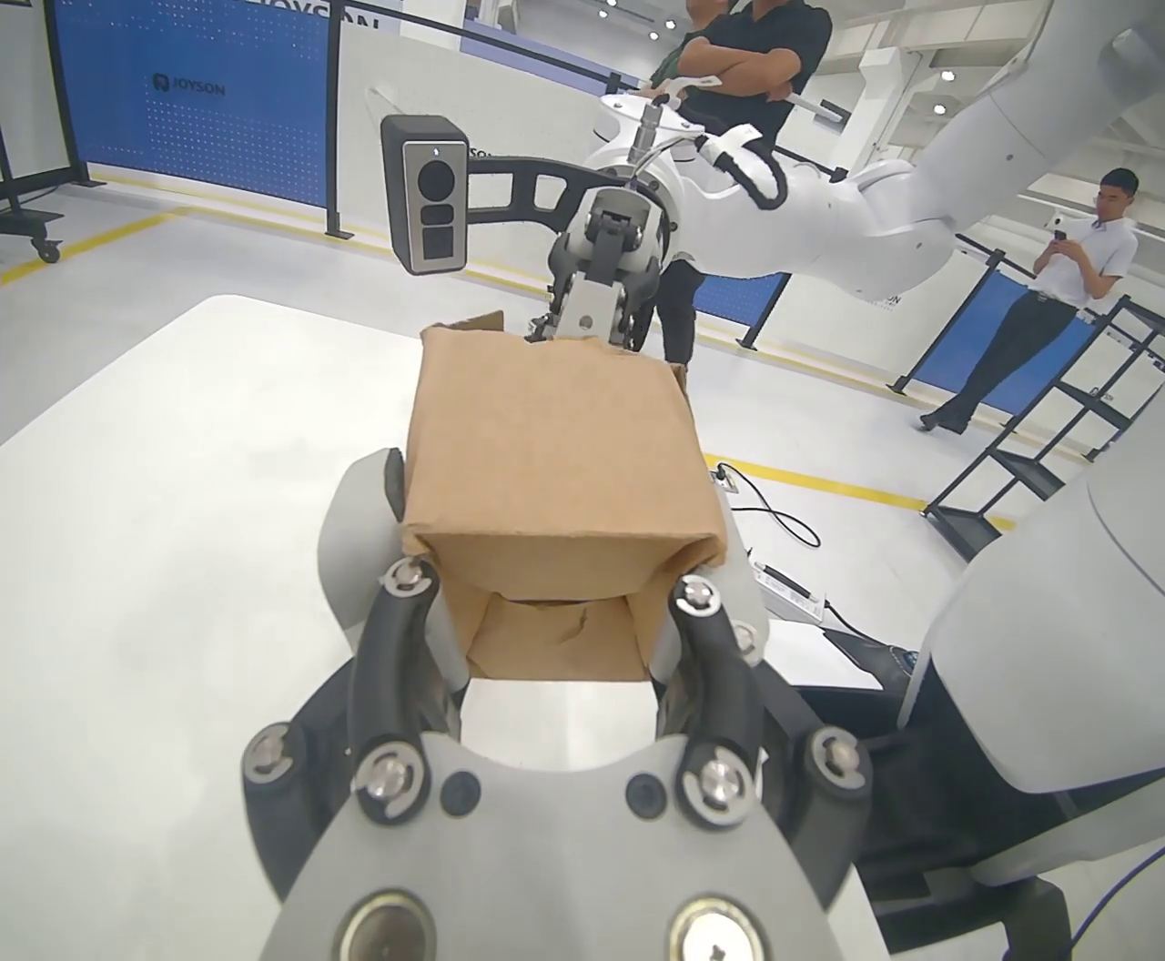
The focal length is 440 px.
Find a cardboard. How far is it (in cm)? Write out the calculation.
Pixel: (560, 499)
Opposite edges: (406, 492), (719, 506)
Span in pixels = sqrt((719 - 406)^2 + (506 - 492)^2) = 313 px
True span: about 7.2 cm
Distance = focal length * true span / span in pixels = 440 * 7.2 / 313 = 10.1 cm
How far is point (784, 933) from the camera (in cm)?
4.5
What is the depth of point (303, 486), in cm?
34.1
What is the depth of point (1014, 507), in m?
2.262
